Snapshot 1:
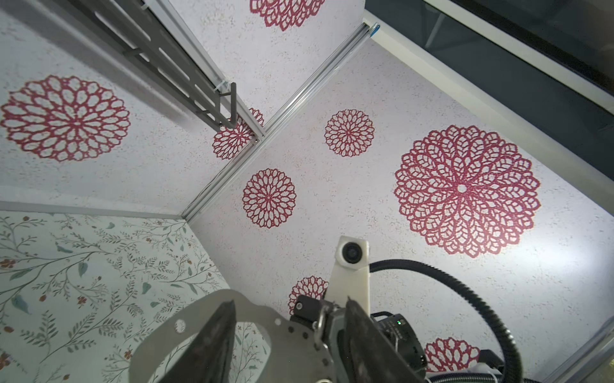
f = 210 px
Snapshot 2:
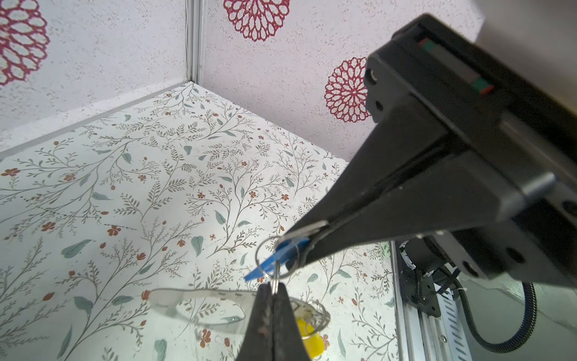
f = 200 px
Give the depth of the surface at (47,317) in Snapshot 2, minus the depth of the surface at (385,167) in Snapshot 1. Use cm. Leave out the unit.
-48.6

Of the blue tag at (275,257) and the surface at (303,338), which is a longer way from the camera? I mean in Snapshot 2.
blue tag at (275,257)

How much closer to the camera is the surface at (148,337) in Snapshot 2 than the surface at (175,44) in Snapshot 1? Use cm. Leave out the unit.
13.9

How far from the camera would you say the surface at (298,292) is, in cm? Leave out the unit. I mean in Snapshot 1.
72.5

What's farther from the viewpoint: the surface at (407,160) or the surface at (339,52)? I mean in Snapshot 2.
surface at (339,52)

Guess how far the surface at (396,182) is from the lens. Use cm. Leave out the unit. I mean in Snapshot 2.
7.9

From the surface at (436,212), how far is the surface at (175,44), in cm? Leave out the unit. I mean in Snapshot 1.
77.9

